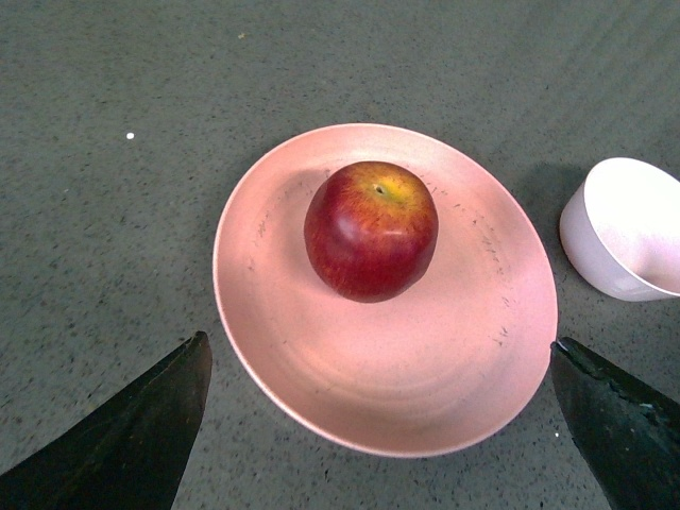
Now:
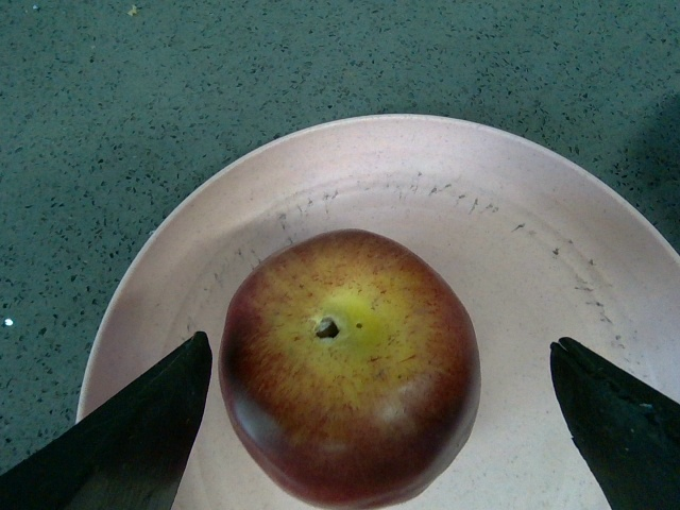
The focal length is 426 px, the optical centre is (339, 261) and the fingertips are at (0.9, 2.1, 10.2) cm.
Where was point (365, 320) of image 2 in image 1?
[396, 190]
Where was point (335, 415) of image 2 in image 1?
[383, 218]
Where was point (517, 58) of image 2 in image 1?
[467, 123]
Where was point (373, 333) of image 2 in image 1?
[399, 194]
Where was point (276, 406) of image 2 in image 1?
[358, 211]
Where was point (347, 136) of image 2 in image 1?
[374, 134]
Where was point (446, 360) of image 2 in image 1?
[428, 210]
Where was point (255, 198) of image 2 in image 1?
[316, 155]
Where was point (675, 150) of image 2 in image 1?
[542, 190]
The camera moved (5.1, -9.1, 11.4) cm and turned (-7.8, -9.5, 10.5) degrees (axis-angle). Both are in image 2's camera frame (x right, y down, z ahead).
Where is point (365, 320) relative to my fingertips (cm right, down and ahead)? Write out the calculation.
Same point in image 1: (396, 190)
Lens distortion: small
With the camera's turn undone = (396, 190) rotated by (7.8, 9.5, -10.5) degrees = (453, 108)
Disparity in y = 108 − 320 = -212 px
Pixels from centre = 108 − 261 = -153 px
Depth = (focal length × move down − pixels from centre × move ahead) / disparity = (426 × (-9.1) − (-153) × 11.4) / (-212) = (-3876.6 − (-1744.2)) / (-212) = -2132.4 / (-212) = 10.1 cm
Right of the camera = (x − centre x) × depth / focal length = (365 − 339) × 10.1 / 426 = 0.6 cm
Down from the camera = (y − centre y) × depth / focal length = (320 − 261) × 10.1 / 426 = 1.4 cm
Offset = (right, down, depth) − fingertips = (0.6, 1.4, 10.1) − (0.9, 2.1, 10.2) = (-0.3, -0.7, -0.1) cm
Would closing now pinch that exact spot? yes
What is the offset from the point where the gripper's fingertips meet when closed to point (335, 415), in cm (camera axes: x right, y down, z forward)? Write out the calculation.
Same point in image 1: (383, 218)
Lens distortion: small
With the camera's turn undone = (383, 218) rotated by (7.8, 9.5, -10.5) degrees = (443, 142)
Disparity in y = 142 − 415 = -273 px
Pixels from centre = 142 − 261 = -119 px
Depth = (focal length × move down − pixels from centre × move ahead) / disparity = (426 × (-9.1) − (-119) × 11.4) / (-273) = (-3876.6 − (-1356.6)) / (-273) = -2520 / (-273) = 9.2 cm
Right of the camera = (x − centre x) × depth / focal length = (335 − 339) × 9.2 / 426 = -0.1 cm
Down from the camera = (y − centre y) × depth / focal length = (415 − 261) × 9.2 / 426 = 3.3 cm
Offset = (right, down, depth) − fingertips = (-0.1, 3.3, 9.2) − (0.9, 2.1, 10.2) = (-1.0, 1.2, -1.0) cm
Would closing now pinch that exact spot? yes
